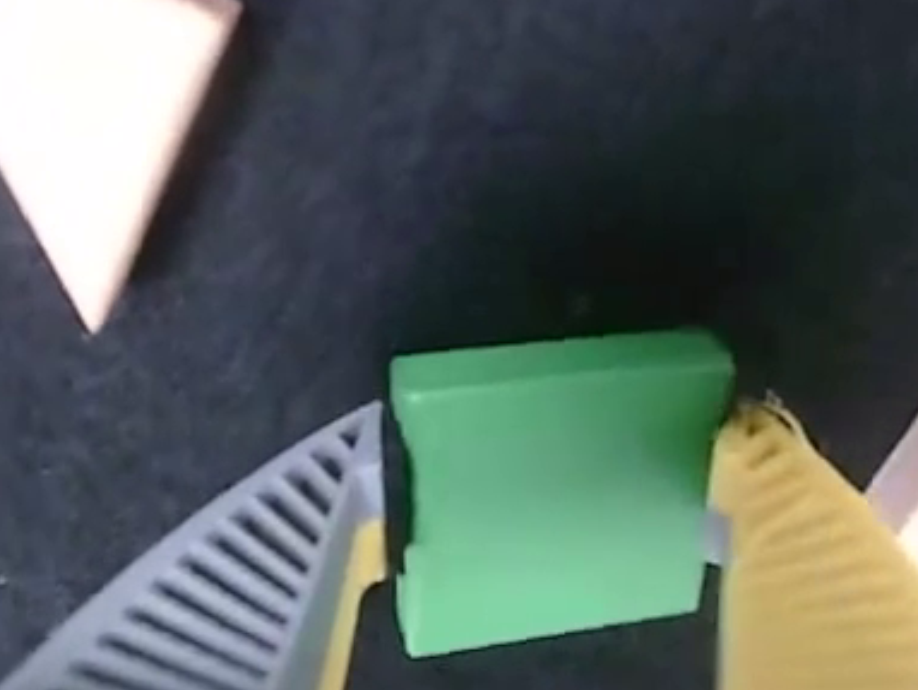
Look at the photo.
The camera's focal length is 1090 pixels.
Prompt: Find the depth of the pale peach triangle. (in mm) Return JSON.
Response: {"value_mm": 93}

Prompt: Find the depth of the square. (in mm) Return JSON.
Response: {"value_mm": 116}

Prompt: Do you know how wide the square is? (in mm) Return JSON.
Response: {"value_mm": 32}

